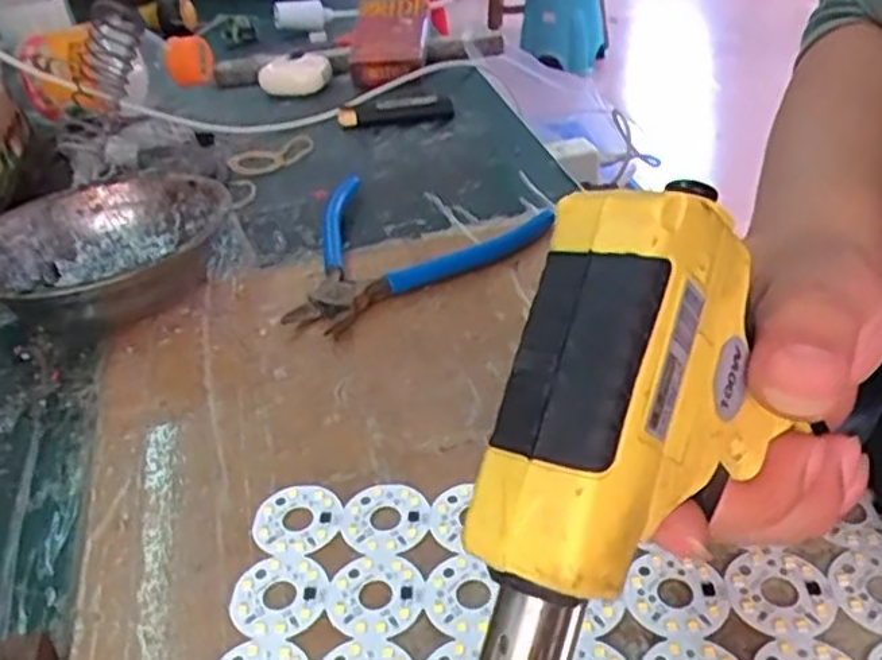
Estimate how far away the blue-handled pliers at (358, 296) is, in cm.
42.9
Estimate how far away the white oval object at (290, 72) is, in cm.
62.3
